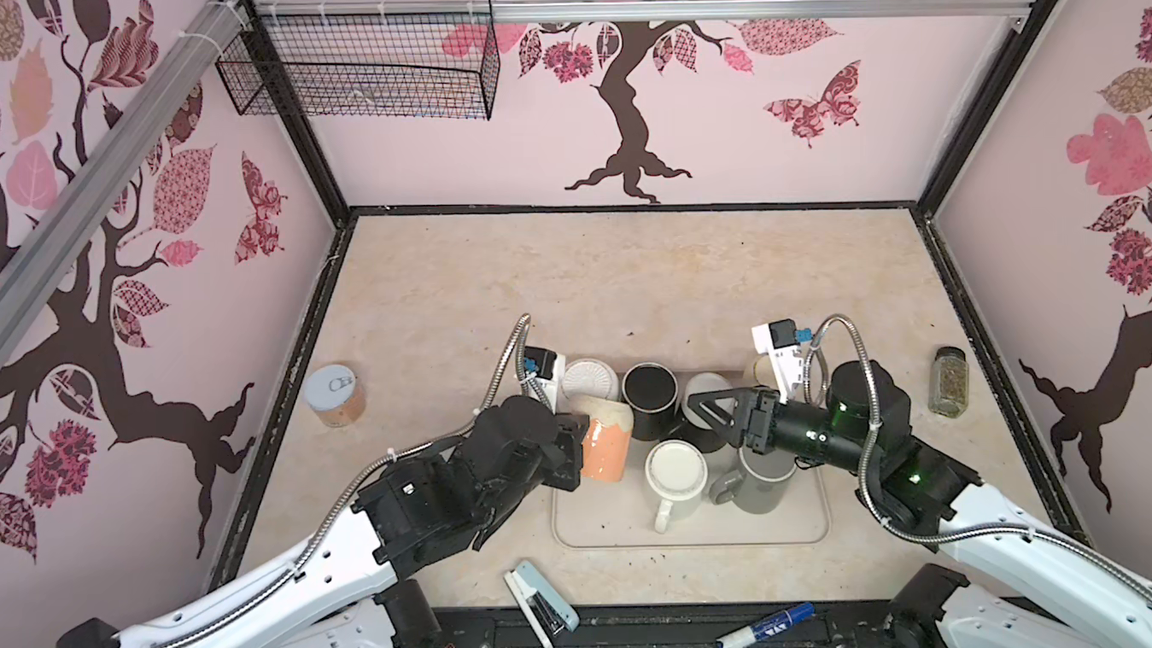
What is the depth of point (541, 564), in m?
0.82
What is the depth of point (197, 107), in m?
0.85
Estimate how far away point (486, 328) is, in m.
1.06
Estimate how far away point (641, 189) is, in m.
1.25
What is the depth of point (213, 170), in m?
0.88
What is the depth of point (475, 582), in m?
0.80
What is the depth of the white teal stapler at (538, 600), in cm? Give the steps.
Physical span ≈ 9.8 cm
Edges: (515, 565), (561, 634)
Apparent span = √((561 - 515)² + (634 - 565)²) = 83 px
Focal length ≈ 620 px
Distance = focal length × physical span / apparent span = 620 × 9.8 / 83 = 73.2 cm
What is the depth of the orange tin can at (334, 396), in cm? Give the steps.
Physical span ≈ 10.0 cm
Edges: (334, 362), (334, 429)
Apparent span = 429 - 362 = 67 px
Distance = focal length × physical span / apparent span = 620 × 10.0 / 67 = 92.5 cm
